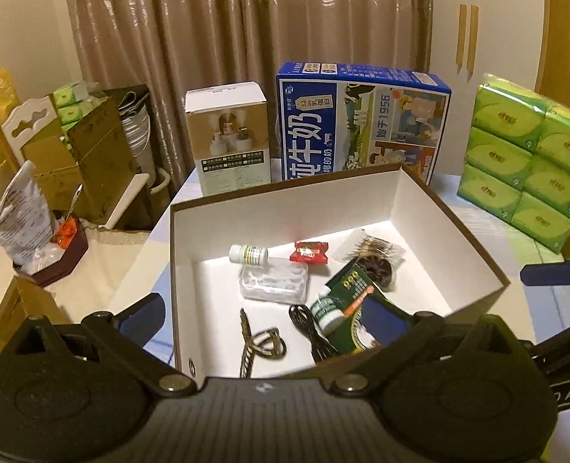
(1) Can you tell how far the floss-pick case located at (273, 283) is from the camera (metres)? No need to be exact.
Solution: 0.39 metres.
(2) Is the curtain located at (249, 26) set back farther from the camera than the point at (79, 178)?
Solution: Yes.
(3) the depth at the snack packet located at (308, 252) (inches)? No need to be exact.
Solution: 16 inches.
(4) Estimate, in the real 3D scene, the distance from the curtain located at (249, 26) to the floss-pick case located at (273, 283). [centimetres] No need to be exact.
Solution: 117 centimetres.
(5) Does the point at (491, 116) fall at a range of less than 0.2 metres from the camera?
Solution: No.
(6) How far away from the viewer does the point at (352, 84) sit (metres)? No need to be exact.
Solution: 0.41 metres.
